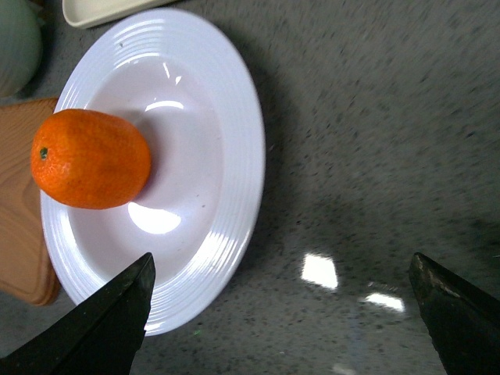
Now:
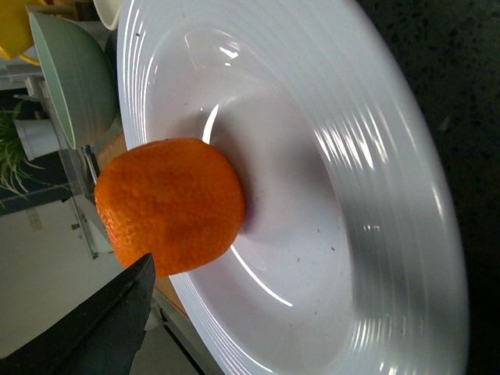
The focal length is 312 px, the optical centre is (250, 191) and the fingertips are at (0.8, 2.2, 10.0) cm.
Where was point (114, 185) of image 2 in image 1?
[73, 122]
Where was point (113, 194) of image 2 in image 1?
[71, 127]
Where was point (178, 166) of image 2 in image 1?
[121, 130]
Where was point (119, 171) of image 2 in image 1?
[78, 116]
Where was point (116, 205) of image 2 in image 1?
[70, 135]
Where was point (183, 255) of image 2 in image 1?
[102, 187]
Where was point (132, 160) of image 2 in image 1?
[89, 113]
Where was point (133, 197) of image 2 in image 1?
[86, 134]
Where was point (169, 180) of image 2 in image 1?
[113, 135]
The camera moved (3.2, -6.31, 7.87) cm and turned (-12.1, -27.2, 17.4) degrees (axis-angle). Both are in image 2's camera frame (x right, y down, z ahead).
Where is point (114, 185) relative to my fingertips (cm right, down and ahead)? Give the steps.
Match in image 1: (73, 122)
Lens distortion: small
Corrected for the turn = (73, 122) rotated by (12.1, 27.2, -17.4) degrees = (211, 95)
Shift in x = 211 - 114 = 97 px
Pixels from centre = 211 - 250 = -39 px
Depth = (focal length * move right - pixels from centre * move ahead) / shift = (312 * 3.2 - (-39) * 7.87) / 97 = (998.4 - (-306.93)) / 97 = 1305.33 / 97 = 13.5 cm
Right of the camera = (x - centre x) * depth / focal length = (114 - 250) * 13.5 / 312 = -5.9 cm
Down from the camera = (y - centre y) * depth / focal length = (185 - 191) * 13.5 / 312 = -0.3 cm
Offset = (right, down, depth) - fingertips = (-5.9, -0.3, 13.5) - (0.8, 2.2, 10.0) = (-6.7, -2.5, 3.5) cm
If I closed now, would that point be between the fingertips? no
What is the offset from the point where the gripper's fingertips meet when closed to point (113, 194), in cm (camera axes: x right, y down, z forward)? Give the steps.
Match in image 1: (71, 127)
Lens distortion: small
Corrected for the turn = (71, 127) rotated by (12.1, 27.2, -17.4) degrees = (211, 100)
Shift in x = 211 - 113 = 98 px
Pixels from centre = 211 - 250 = -39 px
Depth = (focal length * move right - pixels from centre * move ahead) / shift = (312 * 3.2 - (-39) * 7.87) / 98 = (998.4 - (-306.93)) / 98 = 1305.33 / 98 = 13.3 cm
Right of the camera = (x - centre x) * depth / focal length = (113 - 250) * 13.3 / 312 = -5.8 cm
Down from the camera = (y - centre y) * depth / focal length = (194 - 191) * 13.3 / 312 = 0.1 cm
Offset = (right, down, depth) - fingertips = (-5.8, 0.1, 13.3) - (0.8, 2.2, 10.0) = (-6.6, -2.1, 3.3) cm
If I closed now, would that point be between the fingertips? no
